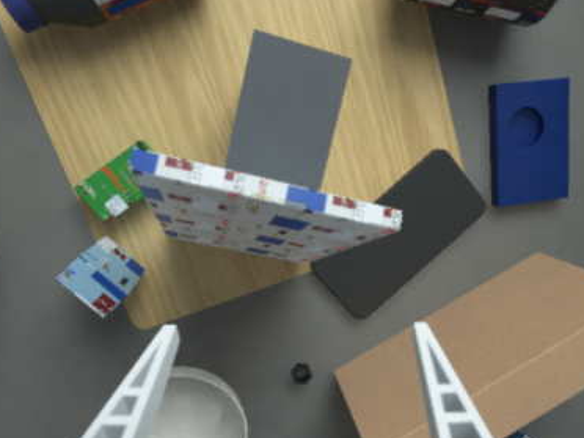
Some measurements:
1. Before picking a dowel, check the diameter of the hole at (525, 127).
roughly 1.3 inches
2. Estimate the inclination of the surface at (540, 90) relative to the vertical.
roughly 90°
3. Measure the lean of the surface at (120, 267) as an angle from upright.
roughly 0°
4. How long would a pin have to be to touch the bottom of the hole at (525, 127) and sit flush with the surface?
roughly 0.3 inches
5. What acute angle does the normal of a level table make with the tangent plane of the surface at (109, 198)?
roughly 90°
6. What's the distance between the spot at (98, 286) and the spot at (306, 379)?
roughly 7.5 inches
